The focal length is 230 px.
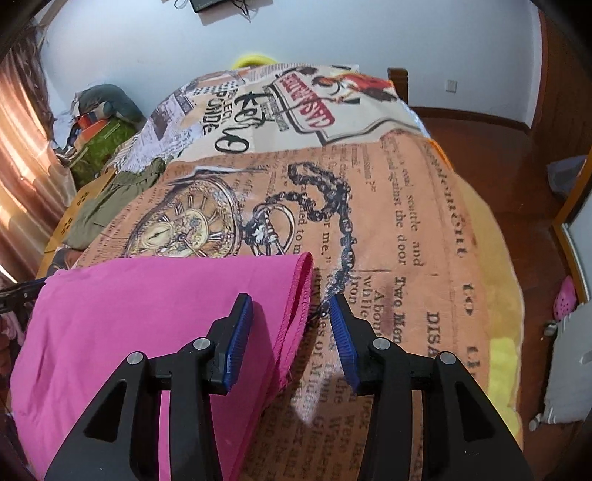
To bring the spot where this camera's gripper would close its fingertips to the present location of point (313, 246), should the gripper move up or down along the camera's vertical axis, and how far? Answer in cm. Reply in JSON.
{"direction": "up", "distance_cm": 3.6}

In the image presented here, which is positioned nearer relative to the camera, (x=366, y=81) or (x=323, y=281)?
(x=323, y=281)

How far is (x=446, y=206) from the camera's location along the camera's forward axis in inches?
6.05

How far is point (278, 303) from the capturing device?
4.80 inches

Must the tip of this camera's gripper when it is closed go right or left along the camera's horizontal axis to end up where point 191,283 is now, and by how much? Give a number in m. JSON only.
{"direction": "left", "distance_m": 0.065}

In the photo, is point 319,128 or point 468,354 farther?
point 319,128

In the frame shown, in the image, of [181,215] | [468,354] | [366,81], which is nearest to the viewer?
[468,354]

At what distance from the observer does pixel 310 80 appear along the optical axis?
35.2cm

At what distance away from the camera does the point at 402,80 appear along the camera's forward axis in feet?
1.802

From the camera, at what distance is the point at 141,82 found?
1018 mm

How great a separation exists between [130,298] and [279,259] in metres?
0.115

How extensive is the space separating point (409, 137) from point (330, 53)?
1.228 meters

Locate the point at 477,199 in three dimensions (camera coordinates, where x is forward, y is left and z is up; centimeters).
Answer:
(16.7, -18.7, 4.6)

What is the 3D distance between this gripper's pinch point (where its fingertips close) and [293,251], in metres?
0.055

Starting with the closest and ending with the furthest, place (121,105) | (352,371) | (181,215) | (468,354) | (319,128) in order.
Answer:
1. (352,371)
2. (468,354)
3. (181,215)
4. (319,128)
5. (121,105)

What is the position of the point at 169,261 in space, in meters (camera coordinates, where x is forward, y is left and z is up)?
(0.154, 0.090, -0.011)

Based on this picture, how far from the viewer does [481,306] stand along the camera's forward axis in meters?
0.112

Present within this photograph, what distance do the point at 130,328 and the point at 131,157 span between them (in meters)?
0.590

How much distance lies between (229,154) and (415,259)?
9.49 inches

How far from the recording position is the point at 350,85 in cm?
31.6

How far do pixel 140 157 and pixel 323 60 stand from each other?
1.137 metres

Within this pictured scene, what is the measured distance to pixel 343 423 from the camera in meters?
0.095

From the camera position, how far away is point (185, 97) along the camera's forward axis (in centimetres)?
48.4

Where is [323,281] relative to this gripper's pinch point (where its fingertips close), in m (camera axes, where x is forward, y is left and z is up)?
(0.025, -0.022, 0.012)

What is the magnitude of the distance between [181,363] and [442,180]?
0.742 ft

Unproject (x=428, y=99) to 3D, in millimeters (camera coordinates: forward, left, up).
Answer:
(1080, -923, 973)

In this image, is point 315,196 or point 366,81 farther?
point 366,81
